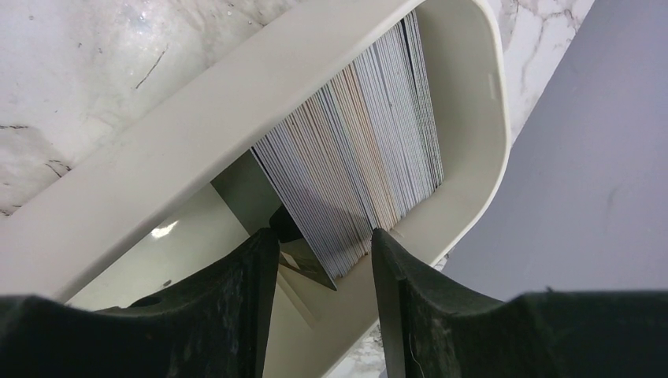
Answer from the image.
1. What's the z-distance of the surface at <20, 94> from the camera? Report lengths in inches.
4.4 in
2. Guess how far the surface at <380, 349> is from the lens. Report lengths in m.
0.310 m
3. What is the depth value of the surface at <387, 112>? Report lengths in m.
0.131 m
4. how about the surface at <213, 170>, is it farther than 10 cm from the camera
no
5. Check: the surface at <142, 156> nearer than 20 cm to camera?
yes
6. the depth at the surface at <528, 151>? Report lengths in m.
0.318 m
